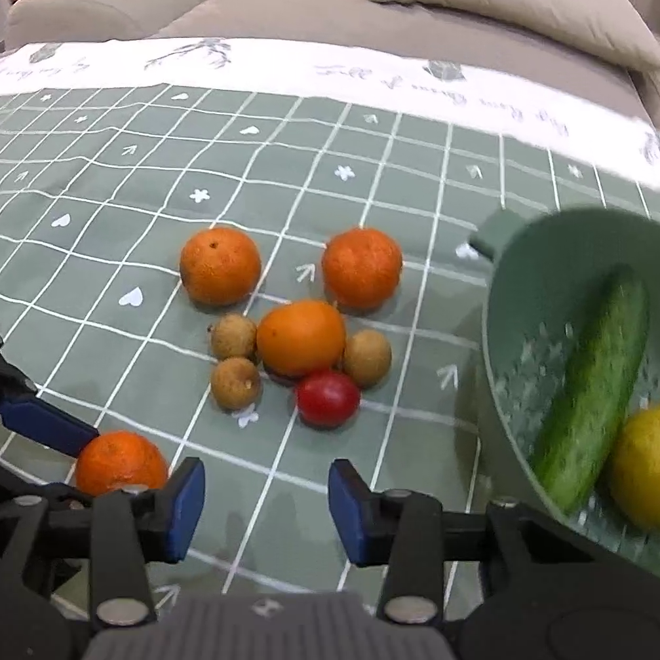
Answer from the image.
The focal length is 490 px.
Which way should the green plastic bowl at column 543, row 250 be pushed to move it toward the nearest side edge of the photo, right or left? Answer: Right.
After spinning the image a half circle, would the green plastic bowl at column 543, row 250 lie left or right of centre? Answer: Left.
